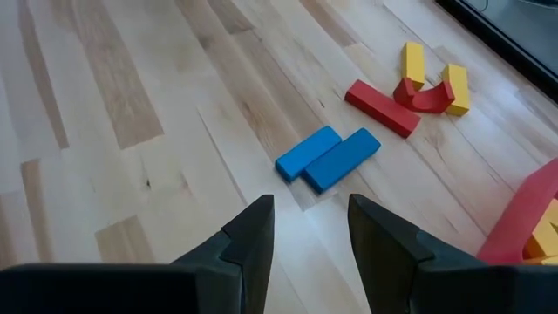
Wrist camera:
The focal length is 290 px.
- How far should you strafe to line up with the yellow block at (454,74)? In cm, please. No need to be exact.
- Roughly 22 centimetres to the right for the yellow block at (454,74).
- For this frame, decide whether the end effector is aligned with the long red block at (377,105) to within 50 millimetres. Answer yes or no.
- No
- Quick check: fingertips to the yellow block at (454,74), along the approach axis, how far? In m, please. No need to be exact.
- Roughly 0.30 metres ahead of the tips.
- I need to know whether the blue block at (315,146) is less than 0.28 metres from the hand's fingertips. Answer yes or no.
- Yes
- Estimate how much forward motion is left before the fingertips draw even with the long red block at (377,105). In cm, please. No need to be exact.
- About 24 centimetres along the axis.
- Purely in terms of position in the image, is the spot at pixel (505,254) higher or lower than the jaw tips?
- In the image, the spot at pixel (505,254) appears lower than the jaw tips.
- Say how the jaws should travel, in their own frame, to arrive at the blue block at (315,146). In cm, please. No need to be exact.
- The TCP reaches the blue block at (315,146) after a tool-frame translation of 2 centimetres to the right, 4 centimetres down and 19 centimetres forward.
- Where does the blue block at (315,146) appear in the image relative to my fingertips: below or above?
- The blue block at (315,146) appears above the fingertips in the image.
